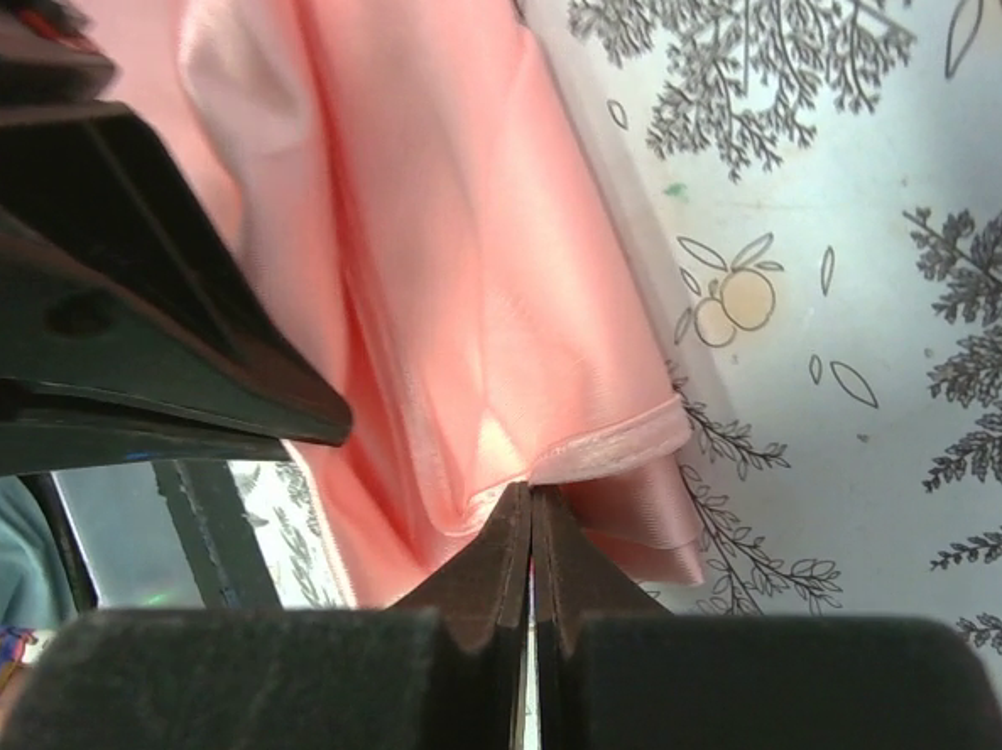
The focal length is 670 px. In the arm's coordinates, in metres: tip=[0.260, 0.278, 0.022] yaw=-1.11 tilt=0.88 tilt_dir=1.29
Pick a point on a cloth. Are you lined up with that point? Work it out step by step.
Cloth: at (406, 203)
Where the gripper would land if it went straight down: (560, 485)
Gap right in the image ≈ -0.037 m
Gap up in the image ≈ 0.063 m
Image right, in the arm's axes = (cos(yaw), sin(yaw)) = (cos(-1.11), sin(-1.11)) = (0.445, -0.896)
Image up, in the arm's axes = (-sin(yaw), cos(yaw)) = (0.896, 0.445)
Move = gap right × image right + gap up × image up = -0.037 × (0.445, -0.896) + 0.063 × (0.896, 0.445) = (0.040, 0.061) m
New position = tip + move = (0.260, 0.278) + (0.040, 0.061) = (0.300, 0.339) m
Length of the move = √(0.040² + 0.061²) = 0.073 m
Lined up (within 0.02 m)? 0.073 ≥ 0.02, so no
